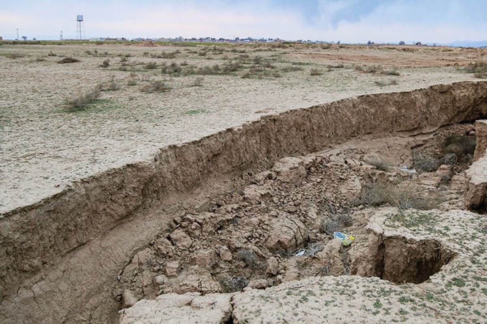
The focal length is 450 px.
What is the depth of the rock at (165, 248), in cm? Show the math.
Edges: (154, 248), (174, 248)
True size: about 28.6 cm
Size in pixels = 174 - 154 = 20 px
Distance from the camera = focal length * true size / size in pixels = 450 * 28.6 / 20 = 643.5 cm
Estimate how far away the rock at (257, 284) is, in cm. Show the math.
Edges: (247, 284), (268, 284)
True size: about 26.5 cm
Size in pixels = 268 - 247 = 21 px
Distance from the camera = focal length * true size / size in pixels = 450 * 26.5 / 21 = 567.9 cm
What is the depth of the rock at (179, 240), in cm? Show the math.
Edges: (172, 231), (189, 248)
True size: about 33.3 cm
Size in pixels = sqrt((189 - 172)^2 + (248 - 231)^2) = 24 px
Distance from the camera = focal length * true size / size in pixels = 450 * 33.3 / 24 = 624.4 cm
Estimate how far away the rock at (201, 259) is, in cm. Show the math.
Edges: (190, 259), (215, 259)
True size: about 34.5 cm
Size in pixels = 215 - 190 = 25 px
Distance from the camera = focal length * true size / size in pixels = 450 * 34.5 / 25 = 621.0 cm
